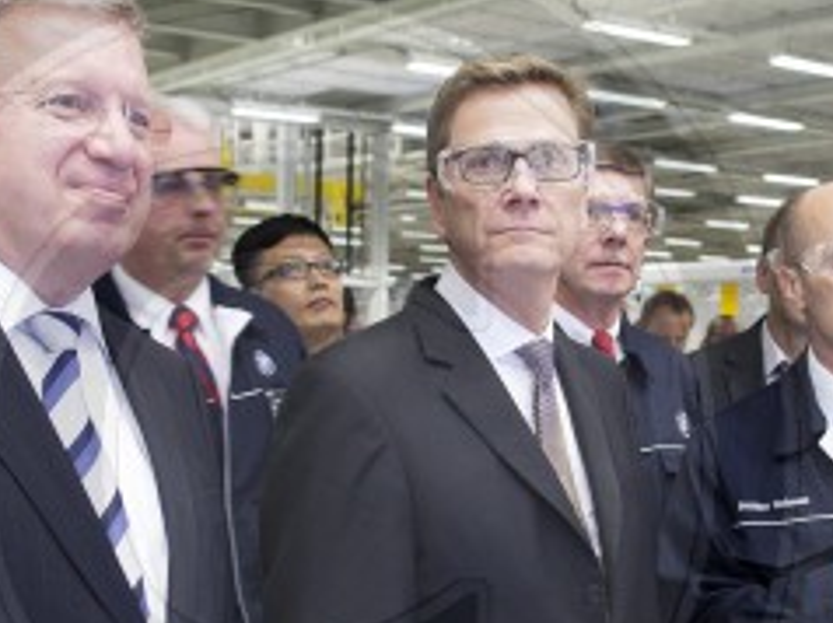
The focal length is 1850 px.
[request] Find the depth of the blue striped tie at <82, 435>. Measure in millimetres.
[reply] 1855 mm.
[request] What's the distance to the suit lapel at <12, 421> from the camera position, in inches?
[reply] 68.4 in.
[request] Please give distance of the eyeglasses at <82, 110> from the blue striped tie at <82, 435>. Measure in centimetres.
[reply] 33.1 cm.
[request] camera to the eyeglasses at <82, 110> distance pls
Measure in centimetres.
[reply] 187.5 cm.
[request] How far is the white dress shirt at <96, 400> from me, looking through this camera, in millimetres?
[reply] 1890 mm.
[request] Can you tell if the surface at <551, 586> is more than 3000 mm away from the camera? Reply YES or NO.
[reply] NO.
